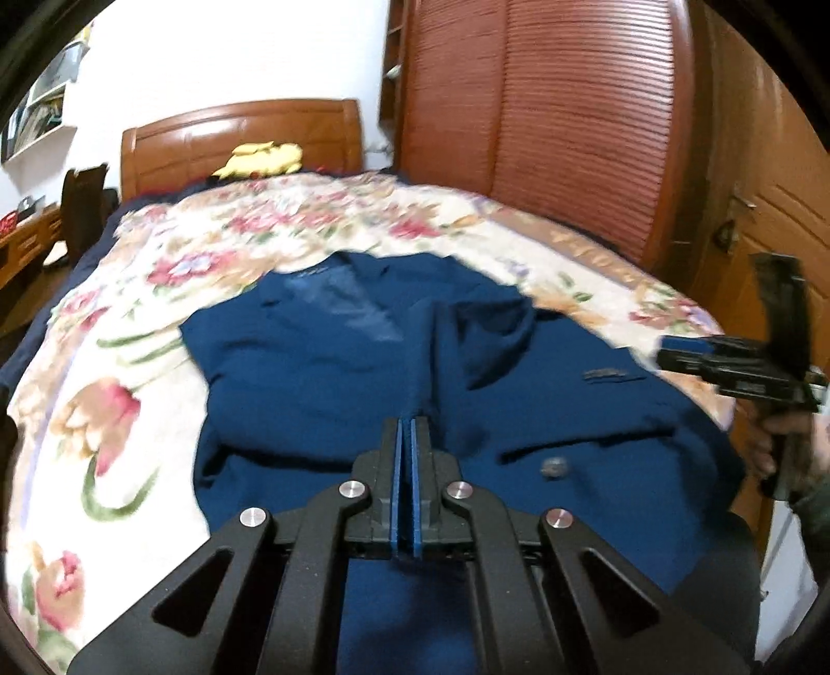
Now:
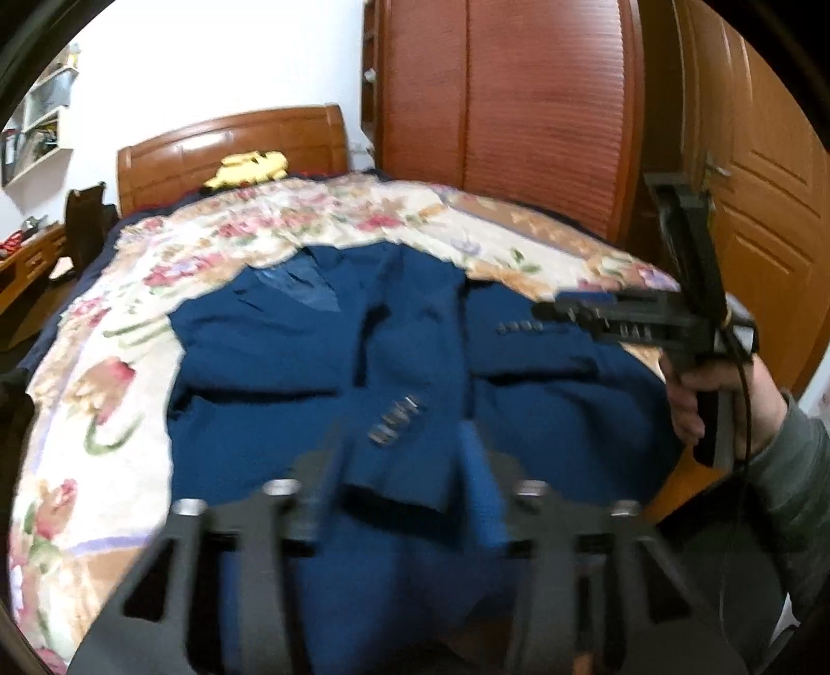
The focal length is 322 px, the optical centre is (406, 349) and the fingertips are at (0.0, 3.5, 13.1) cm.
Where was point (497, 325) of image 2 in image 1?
[584, 371]
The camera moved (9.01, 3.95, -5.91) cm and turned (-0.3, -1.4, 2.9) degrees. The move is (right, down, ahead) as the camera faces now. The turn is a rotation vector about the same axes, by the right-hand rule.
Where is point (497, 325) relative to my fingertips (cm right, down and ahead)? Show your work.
In image 1: (584, 371)
Lens distortion: too large to triangulate
Estimated depth: about 36.3 cm
Right of the camera: about 10.6 cm
Down from the camera: about -2.7 cm
From the fingertips = (right, down, depth) - fingertips = (10.6, -2.7, 36.3) - (0.0, 3.5, 13.1) = (10.6, -6.2, 23.2) cm
Between the fingers? no
